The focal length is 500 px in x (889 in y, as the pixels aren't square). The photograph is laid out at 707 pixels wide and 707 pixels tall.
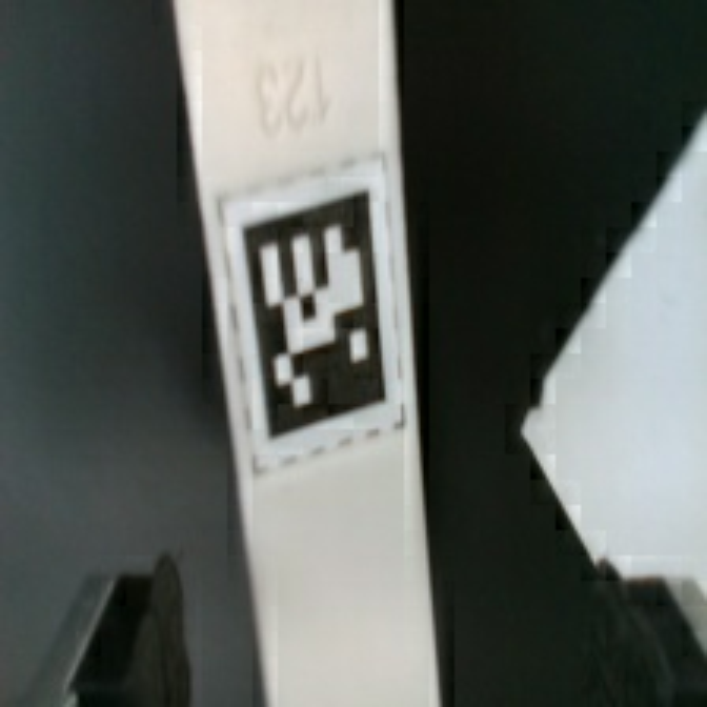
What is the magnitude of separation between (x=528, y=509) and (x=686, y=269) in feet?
0.155

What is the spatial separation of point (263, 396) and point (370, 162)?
26 millimetres

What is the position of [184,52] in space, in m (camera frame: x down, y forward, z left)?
(-0.023, 0.070, 0.024)

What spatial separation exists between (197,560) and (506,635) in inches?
2.98

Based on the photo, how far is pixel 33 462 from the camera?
0.351 ft

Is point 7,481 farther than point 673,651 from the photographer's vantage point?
Yes

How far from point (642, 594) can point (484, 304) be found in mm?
48

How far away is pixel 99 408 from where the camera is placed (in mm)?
107

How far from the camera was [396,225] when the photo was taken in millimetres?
77

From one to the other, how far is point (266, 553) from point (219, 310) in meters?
0.024

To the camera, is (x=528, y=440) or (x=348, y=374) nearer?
(x=348, y=374)

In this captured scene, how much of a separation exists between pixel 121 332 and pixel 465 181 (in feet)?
0.247

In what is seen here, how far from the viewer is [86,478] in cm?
10.9

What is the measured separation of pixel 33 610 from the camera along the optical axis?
0.112 m

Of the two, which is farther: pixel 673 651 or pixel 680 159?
pixel 680 159

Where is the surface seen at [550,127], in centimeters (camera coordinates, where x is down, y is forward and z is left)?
(-2.7, 10.8, -4.1)

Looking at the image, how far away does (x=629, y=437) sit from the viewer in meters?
0.120

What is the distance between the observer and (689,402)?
0.394 ft

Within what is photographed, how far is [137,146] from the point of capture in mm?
100

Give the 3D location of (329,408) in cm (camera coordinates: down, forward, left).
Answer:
(0.6, 8.0, 0.5)

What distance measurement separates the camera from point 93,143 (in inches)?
3.90
